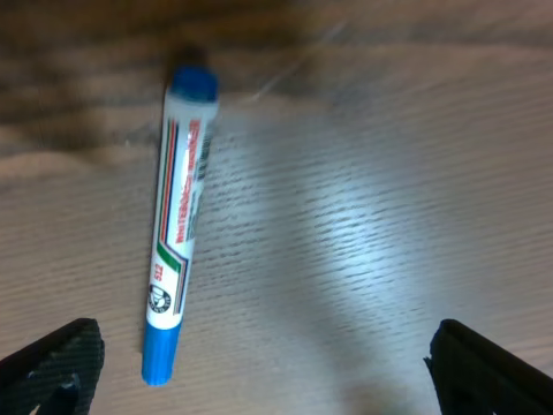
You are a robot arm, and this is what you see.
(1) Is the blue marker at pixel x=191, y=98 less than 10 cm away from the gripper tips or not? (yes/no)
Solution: Yes
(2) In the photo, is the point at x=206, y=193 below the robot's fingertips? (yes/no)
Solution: No
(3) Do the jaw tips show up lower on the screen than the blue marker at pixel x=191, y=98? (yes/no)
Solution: Yes
